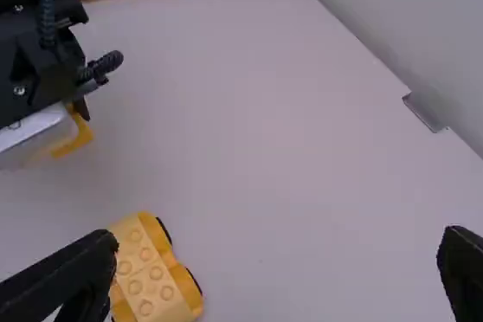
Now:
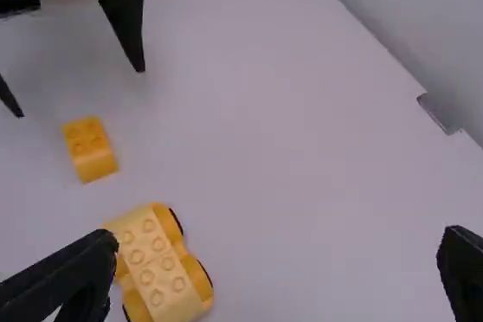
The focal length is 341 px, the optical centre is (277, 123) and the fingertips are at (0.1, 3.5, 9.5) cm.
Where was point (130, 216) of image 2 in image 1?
[116, 227]
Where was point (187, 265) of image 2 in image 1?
[175, 273]
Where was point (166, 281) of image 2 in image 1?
[154, 291]
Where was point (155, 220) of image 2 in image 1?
[142, 230]
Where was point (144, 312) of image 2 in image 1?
out of view
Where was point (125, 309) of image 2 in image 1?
[114, 320]
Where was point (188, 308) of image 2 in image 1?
[177, 317]
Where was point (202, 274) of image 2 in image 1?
[190, 282]
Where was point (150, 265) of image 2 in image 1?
[138, 275]
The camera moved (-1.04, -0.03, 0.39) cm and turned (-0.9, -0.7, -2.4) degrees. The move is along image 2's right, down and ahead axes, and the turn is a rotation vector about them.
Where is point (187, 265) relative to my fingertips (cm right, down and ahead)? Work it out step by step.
In image 1: (175, 273)
Lens distortion: small
Without the rotation = (175, 273) rotated by (0.9, 0.7, 2.4) degrees = (174, 262)
Parallax in x = 174 - 187 = -13 px
Pixels from centre = 174 - 277 = -103 px
Depth = (focal length · move right - pixels from centre · move ahead) / parallax = (341 · (-1.04) - (-103) · 0.39) / (-13) = (-354.64 - (-40.17)) / (-13) = -314.47 / (-13) = 24.2 cm
Right of the camera = (x - centre x) · depth / focal length = (187 - 277) · 24.2 / 341 = -6.4 cm
Down from the camera = (y - centre y) · depth / focal length = (265 - 123) · 24.2 / 341 = 10.1 cm
Offset = (right, down, depth) - fingertips = (-6.4, 10.1, 24.2) - (0.1, 3.5, 9.5) = (-6.5, 6.6, 14.7) cm
Between the fingers? no
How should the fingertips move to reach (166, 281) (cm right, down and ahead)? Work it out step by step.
In image 1: (154, 291)
Lens distortion: small
Without the rotation = (154, 291) rotated by (0.9, 0.7, 2.4) degrees = (153, 279)
Parallax in x = 153 - 166 = -13 px
Pixels from centre = 153 - 277 = -124 px
Depth = (focal length · move right - pixels from centre · move ahead) / parallax = (341 · (-1.04) - (-124) · 0.39) / (-13) = (-354.64 - (-48.36)) / (-13) = -306.28 / (-13) = 23.6 cm
Right of the camera ≈ -7.8 cm
Down from the camera ≈ 11.1 cm
Offset = (right, down, depth) - fingertips = (-7.8, 11.1, 23.6) - (0.1, 3.5, 9.5) = (-7.9, 7.6, 14.1) cm
Between the fingers? no
